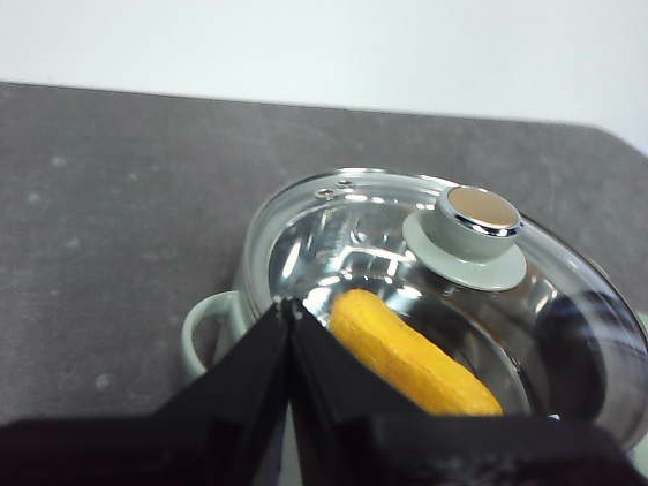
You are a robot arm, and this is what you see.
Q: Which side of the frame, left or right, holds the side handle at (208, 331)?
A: Left.
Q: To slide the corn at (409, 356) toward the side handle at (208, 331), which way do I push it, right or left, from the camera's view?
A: Left.
